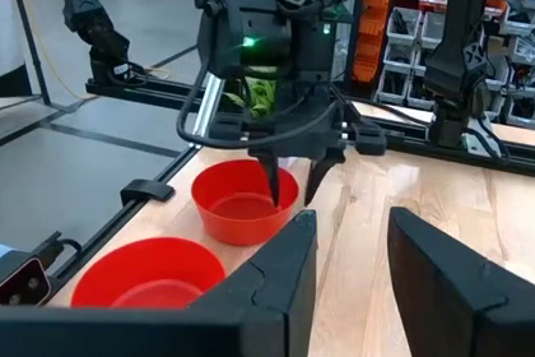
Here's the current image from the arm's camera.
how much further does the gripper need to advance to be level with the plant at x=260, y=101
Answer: Around 0.410m.
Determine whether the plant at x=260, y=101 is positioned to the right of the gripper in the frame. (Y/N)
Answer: N.
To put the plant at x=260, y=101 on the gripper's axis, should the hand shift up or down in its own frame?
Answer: Down.
